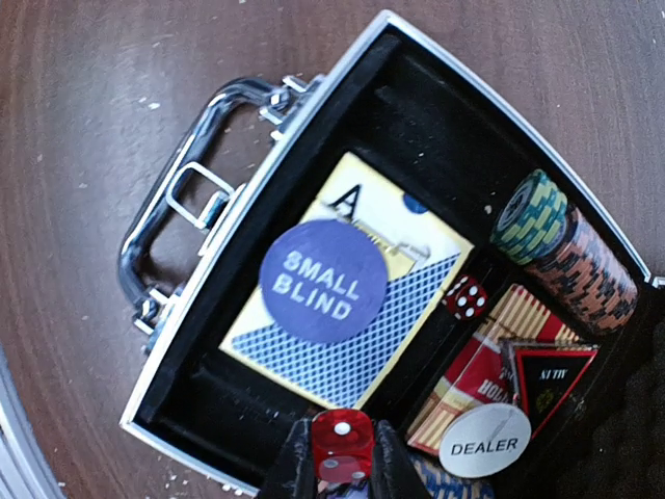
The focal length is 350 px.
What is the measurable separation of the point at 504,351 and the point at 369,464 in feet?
0.298

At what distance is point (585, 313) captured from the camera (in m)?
0.142

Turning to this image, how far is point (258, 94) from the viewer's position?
0.411 feet

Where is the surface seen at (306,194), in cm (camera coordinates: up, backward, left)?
(1.9, -12.7, 1.1)

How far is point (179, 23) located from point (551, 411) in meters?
0.266

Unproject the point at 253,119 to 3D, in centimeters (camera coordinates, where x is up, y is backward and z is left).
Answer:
(5.6, -14.5, 3.7)

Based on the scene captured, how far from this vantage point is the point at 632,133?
17.6 cm

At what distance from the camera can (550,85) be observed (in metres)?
0.163

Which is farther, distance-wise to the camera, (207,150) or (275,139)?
(207,150)

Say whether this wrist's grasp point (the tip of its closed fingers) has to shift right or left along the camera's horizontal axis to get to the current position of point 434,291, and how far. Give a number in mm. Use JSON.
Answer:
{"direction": "right", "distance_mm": 37}

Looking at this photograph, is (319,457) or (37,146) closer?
(319,457)

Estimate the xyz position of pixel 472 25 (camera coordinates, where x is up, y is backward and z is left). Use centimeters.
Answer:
(11.8, -15.3, -7.2)

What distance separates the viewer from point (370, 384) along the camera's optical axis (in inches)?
5.42

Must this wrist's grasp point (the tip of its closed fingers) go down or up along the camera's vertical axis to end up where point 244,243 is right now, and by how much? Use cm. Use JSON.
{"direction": "up", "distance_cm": 5.6}

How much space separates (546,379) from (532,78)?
16.0cm

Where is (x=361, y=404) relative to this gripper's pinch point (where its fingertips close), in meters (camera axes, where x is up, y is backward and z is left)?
(-0.012, -0.046, -0.008)

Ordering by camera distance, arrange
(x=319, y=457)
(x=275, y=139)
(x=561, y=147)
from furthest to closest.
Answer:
(x=561, y=147), (x=275, y=139), (x=319, y=457)

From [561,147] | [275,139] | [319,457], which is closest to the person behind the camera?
[319,457]

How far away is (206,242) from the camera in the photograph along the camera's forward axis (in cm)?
11.9

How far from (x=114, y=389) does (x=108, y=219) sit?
3.44 inches

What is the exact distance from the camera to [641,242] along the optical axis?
186 millimetres

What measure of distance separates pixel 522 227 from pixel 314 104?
0.299ft

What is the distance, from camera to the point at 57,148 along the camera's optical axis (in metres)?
0.131

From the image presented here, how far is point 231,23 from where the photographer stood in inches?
5.42

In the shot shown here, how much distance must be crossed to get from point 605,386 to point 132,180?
26.1 cm

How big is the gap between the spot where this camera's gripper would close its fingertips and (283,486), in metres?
0.035

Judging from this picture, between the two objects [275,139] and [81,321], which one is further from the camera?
[81,321]
